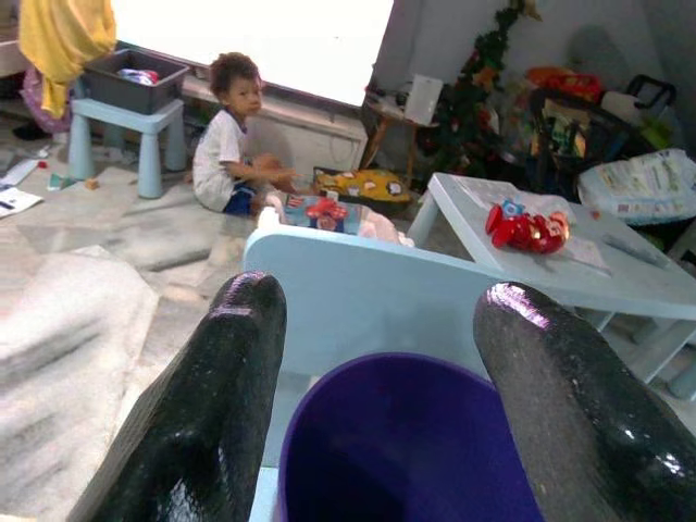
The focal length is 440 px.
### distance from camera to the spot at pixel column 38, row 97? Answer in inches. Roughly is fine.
Its depth is about 52 in.

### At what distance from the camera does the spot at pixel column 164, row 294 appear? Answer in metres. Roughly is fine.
Close to 1.19 m.

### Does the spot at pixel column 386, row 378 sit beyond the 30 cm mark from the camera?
yes

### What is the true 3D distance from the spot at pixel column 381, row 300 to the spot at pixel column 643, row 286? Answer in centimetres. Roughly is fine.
I'd say 87 cm.

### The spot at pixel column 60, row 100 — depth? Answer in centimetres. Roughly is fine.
About 132 cm.

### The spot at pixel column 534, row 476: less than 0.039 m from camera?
no

